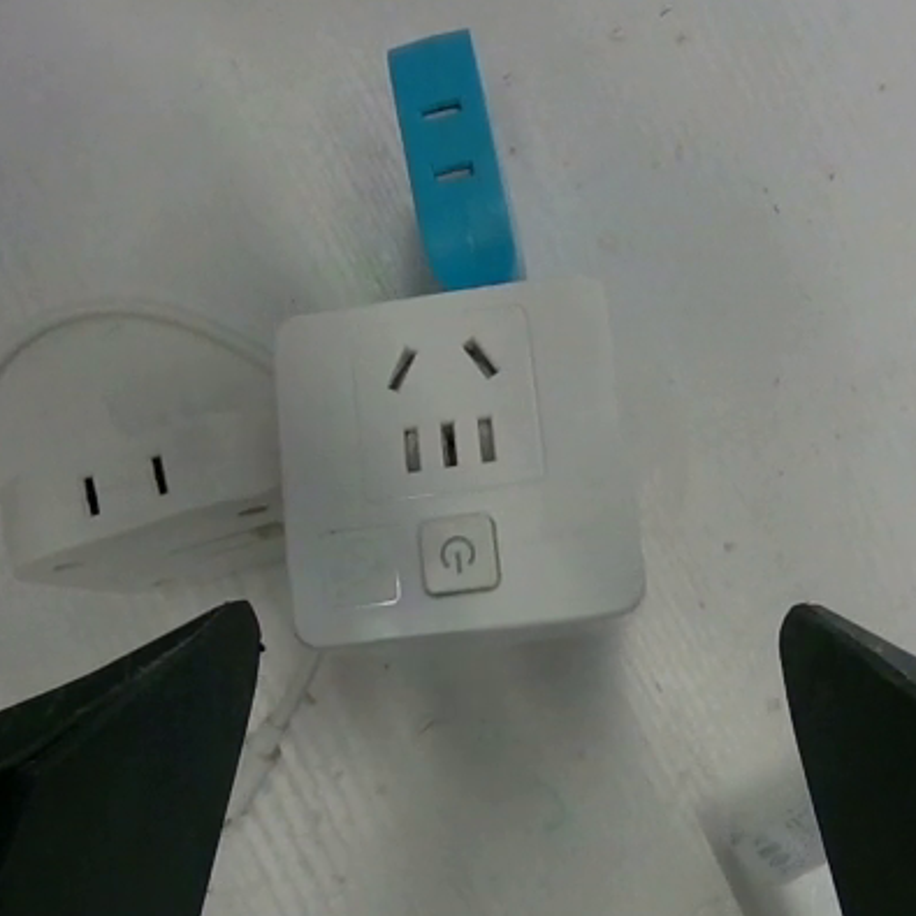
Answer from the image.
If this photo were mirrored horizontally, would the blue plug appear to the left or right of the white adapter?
left

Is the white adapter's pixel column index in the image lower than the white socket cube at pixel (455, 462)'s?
yes

